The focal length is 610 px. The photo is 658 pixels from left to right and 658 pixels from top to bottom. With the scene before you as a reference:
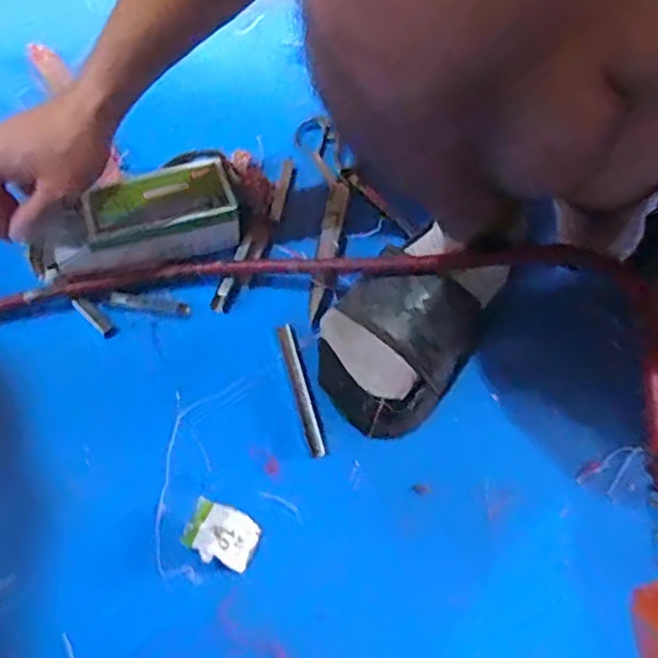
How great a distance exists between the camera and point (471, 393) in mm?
469

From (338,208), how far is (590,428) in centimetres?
27.4

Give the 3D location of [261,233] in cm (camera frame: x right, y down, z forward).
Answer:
(-5.9, -8.5, 53.4)

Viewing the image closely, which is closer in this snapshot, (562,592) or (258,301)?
(562,592)

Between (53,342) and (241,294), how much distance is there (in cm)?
15.1

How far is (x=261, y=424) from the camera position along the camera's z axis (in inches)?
17.78

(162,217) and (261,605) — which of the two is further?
(162,217)

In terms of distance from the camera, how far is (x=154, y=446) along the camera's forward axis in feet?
1.447

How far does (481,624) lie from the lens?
398mm

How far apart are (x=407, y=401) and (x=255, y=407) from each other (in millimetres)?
113

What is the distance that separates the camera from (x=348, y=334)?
46.4 centimetres

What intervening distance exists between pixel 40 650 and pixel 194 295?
259 millimetres

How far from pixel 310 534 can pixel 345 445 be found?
64 mm

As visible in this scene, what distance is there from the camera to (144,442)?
0.442 metres

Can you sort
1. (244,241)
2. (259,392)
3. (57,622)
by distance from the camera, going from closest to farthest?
1. (57,622)
2. (259,392)
3. (244,241)

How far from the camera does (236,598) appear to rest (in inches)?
15.46

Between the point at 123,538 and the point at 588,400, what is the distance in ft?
1.129

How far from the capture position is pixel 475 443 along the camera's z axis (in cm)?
45.3

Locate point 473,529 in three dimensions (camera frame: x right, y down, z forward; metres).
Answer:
(0.098, 0.135, 0.426)

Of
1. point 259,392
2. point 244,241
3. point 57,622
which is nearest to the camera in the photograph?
point 57,622

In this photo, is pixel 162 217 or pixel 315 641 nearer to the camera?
pixel 315 641

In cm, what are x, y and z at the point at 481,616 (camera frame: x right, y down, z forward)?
(9.7, 18.1, 40.1)

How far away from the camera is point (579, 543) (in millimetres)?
422
